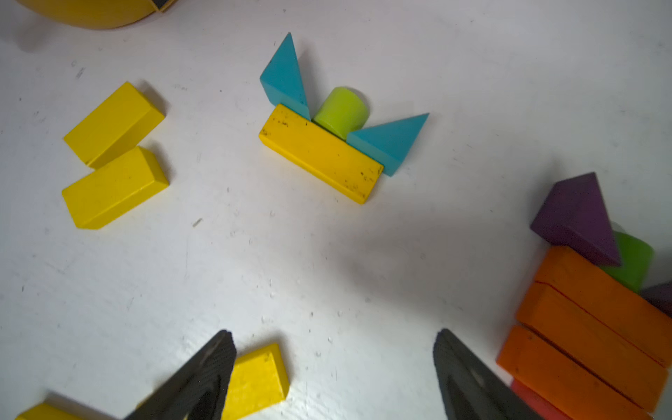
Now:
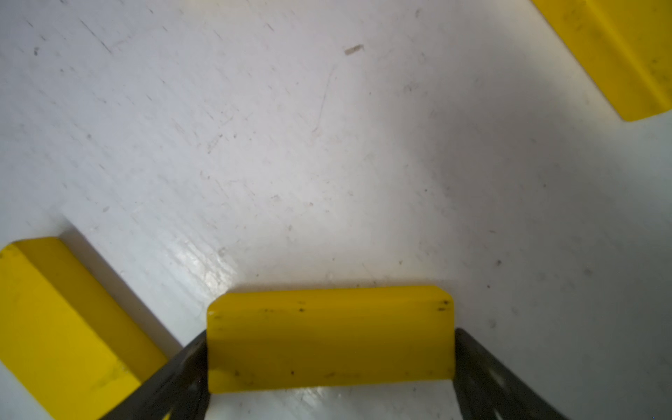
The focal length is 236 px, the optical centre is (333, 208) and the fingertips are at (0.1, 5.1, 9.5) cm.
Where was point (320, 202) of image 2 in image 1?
[198, 316]
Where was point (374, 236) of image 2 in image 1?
[234, 324]
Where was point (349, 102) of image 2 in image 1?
[201, 252]
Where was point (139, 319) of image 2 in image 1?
out of view
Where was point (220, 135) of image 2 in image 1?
[132, 298]
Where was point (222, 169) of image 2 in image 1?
[138, 317]
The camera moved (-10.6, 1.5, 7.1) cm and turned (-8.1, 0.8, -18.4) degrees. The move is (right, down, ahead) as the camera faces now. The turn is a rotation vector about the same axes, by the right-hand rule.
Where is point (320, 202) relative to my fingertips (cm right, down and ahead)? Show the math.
Match in image 1: (198, 316)
Lens distortion: small
Without the rotation = (198, 316) rotated by (8.1, -0.8, 18.4) degrees = (178, 233)
Parallax in x = 178 - 320 = -142 px
Pixels from centre = 178 - 333 = -155 px
Depth = (focal length * move right - pixels from centre * move ahead) / parallax = (236 * (-10.6) - (-155) * 7.1) / (-142) = (-2501.6 - (-1100.5)) / (-142) = -1401.1 / (-142) = 9.9 cm
Right of the camera = (x - centre x) * depth / focal length = (320 - 333) * 9.9 / 236 = -0.5 cm
Down from the camera = (y - centre y) * depth / focal length = (202 - 208) * 9.9 / 236 = -0.3 cm
Offset = (right, down, depth) - fingertips = (-0.5, -0.3, 9.9) - (0.1, 5.1, 9.5) = (-0.6, -5.4, 0.4) cm
Between the fingers? no
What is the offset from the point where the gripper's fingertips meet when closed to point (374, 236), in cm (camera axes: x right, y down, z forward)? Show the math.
Match in image 1: (234, 324)
Lens distortion: small
Without the rotation = (234, 324) rotated by (8.1, -0.8, 18.4) degrees = (210, 251)
Parallax in x = 210 - 374 = -164 px
Pixels from centre = 210 - 333 = -123 px
Depth = (focal length * move right - pixels from centre * move ahead) / parallax = (236 * (-10.6) - (-123) * 7.1) / (-164) = (-2501.6 - (-873.3)) / (-164) = -1628.3 / (-164) = 9.9 cm
Right of the camera = (x - centre x) * depth / focal length = (374 - 333) * 9.9 / 236 = 1.7 cm
Down from the camera = (y - centre y) * depth / focal length = (236 - 208) * 9.9 / 236 = 1.2 cm
Offset = (right, down, depth) - fingertips = (1.7, 1.2, 9.9) - (0.1, 5.1, 9.5) = (1.6, -3.9, 0.4) cm
Between the fingers? no
